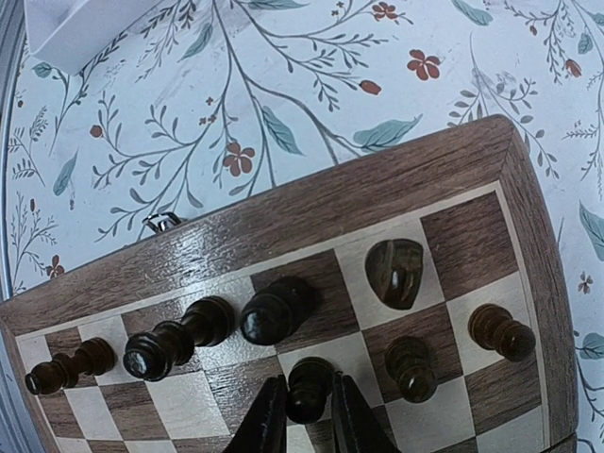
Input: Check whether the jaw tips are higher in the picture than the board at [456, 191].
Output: no
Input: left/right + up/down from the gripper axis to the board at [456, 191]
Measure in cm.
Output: right 5.1 centimetres / up 5.4 centimetres
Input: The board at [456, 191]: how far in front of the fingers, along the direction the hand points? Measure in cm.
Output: 3.4 centimetres
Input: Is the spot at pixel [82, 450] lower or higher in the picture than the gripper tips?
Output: lower
